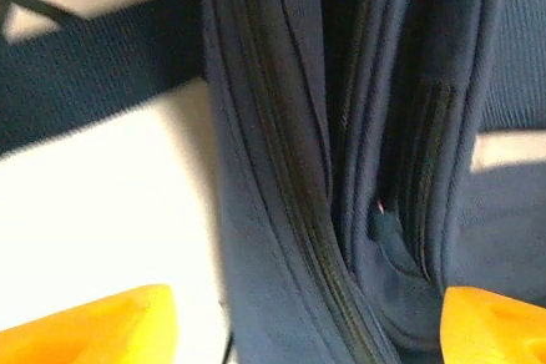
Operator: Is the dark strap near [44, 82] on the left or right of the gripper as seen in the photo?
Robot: My answer: left.
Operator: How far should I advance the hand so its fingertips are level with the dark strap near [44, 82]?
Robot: I'd say 0.036 m.
